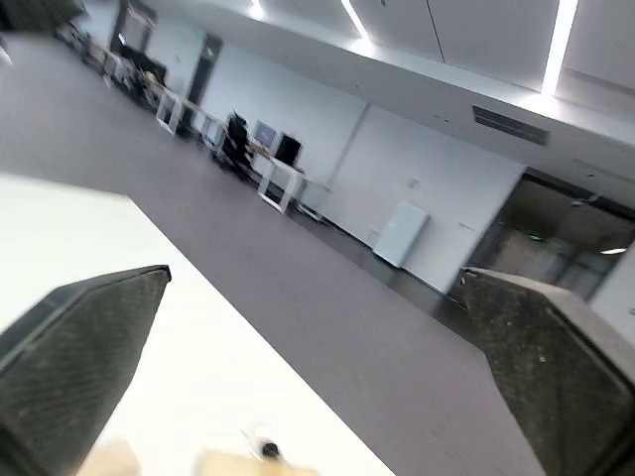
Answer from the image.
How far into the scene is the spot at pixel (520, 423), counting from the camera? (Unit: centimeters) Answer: 6.8 centimeters
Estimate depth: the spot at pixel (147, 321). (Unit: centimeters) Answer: 8.6 centimeters
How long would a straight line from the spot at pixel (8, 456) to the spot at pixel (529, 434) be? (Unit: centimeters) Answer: 9.7 centimeters
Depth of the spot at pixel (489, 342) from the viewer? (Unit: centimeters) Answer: 7.9 centimeters
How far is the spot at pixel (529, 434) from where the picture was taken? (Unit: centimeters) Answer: 6.4 centimeters
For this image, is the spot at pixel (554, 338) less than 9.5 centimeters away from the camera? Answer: yes
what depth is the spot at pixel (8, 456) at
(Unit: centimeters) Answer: 4.5 centimeters
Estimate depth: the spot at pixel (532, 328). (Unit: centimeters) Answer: 6.5 centimeters
